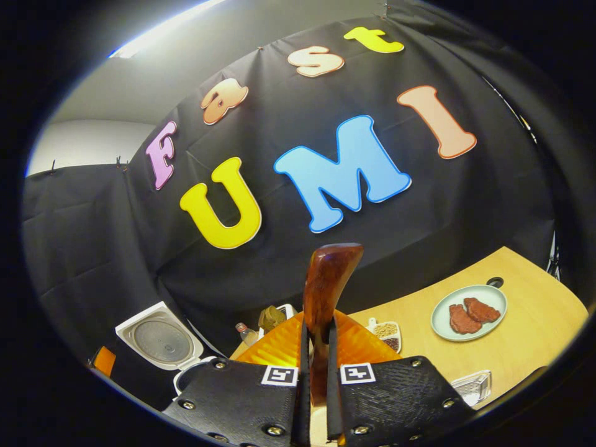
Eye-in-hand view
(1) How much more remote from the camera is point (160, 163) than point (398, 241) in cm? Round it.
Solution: Subtracting the depth of point (398, 241) from that of point (160, 163) gives 25 cm.
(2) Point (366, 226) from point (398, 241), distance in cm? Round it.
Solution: Taking depth into account, point (366, 226) and point (398, 241) are 12 cm apart.
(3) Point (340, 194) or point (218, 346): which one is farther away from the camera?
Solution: Between point (218, 346) and point (340, 194), the one that lies farther from the camera is point (218, 346).
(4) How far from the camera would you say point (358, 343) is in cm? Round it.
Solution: From the viewpoint of this photo, point (358, 343) is 9 cm away.
